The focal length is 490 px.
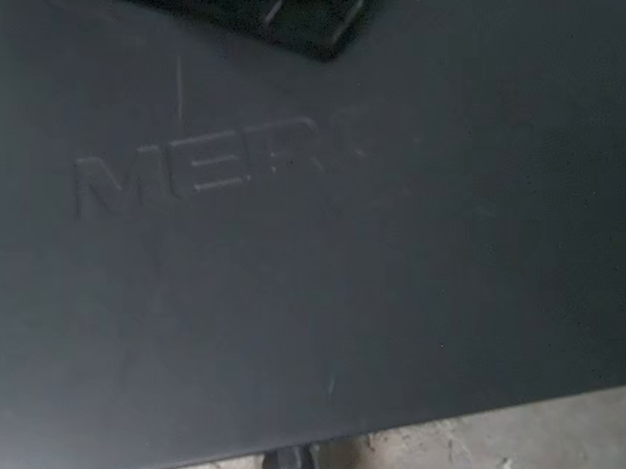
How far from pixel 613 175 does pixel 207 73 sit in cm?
8.2

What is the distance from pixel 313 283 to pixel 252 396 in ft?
0.07

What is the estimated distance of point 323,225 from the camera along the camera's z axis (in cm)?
9.5

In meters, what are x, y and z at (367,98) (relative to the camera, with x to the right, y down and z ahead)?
(0.011, -0.025, 0.103)

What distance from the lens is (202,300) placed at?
9.1 centimetres

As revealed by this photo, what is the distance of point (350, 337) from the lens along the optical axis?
88mm

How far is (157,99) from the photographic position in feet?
0.34

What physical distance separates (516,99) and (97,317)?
90mm

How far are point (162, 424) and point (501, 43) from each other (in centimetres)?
9.6

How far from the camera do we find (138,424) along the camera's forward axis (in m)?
0.08

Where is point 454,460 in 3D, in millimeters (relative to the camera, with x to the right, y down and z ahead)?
(29, 44, 98)

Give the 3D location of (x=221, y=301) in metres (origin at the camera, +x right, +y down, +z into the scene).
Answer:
(-0.017, 0.012, 0.090)

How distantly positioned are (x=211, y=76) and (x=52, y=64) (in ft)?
0.11

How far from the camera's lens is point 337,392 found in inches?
3.31

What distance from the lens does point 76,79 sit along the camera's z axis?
0.349 ft

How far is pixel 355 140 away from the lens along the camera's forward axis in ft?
0.33

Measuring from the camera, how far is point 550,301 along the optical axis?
0.09 meters

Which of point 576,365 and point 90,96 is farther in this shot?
point 90,96
